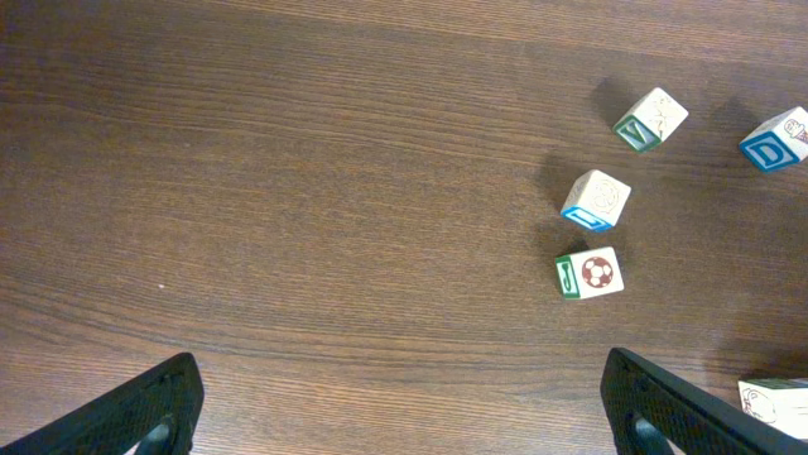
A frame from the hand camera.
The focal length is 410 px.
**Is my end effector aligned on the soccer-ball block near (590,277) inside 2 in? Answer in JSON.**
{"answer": false}

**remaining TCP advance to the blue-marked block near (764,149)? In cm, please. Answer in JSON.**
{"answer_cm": 23}

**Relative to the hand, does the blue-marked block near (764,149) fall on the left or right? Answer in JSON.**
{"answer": "right"}

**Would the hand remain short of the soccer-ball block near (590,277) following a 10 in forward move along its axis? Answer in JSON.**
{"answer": false}

